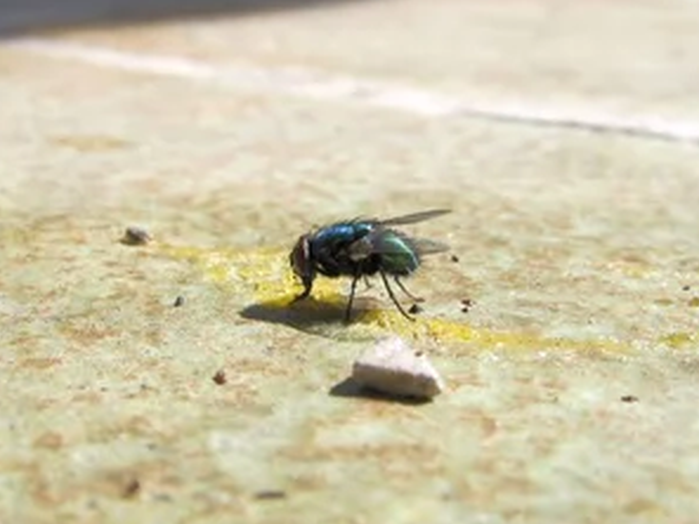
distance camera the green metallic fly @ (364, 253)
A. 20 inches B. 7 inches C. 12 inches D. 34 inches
B. 7 inches
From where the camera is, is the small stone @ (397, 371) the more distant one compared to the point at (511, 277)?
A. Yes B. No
B. No
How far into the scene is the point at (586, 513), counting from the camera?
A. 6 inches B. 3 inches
A. 6 inches
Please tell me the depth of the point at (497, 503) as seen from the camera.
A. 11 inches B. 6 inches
B. 6 inches
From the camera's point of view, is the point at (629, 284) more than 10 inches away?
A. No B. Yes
A. No
